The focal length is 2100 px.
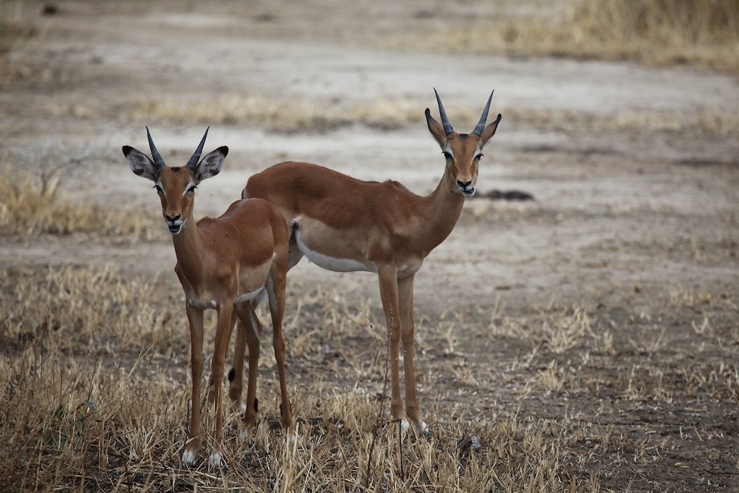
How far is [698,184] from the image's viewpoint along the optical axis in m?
25.0

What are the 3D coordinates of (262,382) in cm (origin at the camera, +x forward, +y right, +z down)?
(1413, -72, 91)

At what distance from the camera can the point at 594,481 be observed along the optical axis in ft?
35.5

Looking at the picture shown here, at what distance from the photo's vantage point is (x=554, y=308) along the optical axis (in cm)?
1720

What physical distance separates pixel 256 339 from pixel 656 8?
29758 millimetres

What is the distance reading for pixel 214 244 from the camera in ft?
34.6

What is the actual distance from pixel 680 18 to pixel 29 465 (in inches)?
1252

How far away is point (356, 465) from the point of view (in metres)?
10.9

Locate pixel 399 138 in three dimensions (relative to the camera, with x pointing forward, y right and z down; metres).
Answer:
(28.67, 0.41, -1.47)

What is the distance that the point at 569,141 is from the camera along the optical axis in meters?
28.8

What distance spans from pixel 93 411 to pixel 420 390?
375 centimetres

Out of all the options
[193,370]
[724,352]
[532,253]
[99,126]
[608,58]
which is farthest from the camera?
[608,58]

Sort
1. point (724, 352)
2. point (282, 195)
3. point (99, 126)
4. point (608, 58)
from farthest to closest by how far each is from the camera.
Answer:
point (608, 58), point (99, 126), point (724, 352), point (282, 195)

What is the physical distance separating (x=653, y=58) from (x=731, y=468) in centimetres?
2774

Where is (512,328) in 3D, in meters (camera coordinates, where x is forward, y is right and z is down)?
(16.25, 1.11, 0.63)

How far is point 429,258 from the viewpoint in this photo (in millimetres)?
19875

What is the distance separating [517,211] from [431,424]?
10338mm

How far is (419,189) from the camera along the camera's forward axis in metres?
23.5

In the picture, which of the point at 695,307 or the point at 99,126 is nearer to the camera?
the point at 695,307

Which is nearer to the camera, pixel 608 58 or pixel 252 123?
pixel 252 123

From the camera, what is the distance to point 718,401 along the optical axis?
13609 millimetres

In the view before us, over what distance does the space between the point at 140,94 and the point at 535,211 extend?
11594 mm

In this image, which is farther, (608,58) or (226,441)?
(608,58)
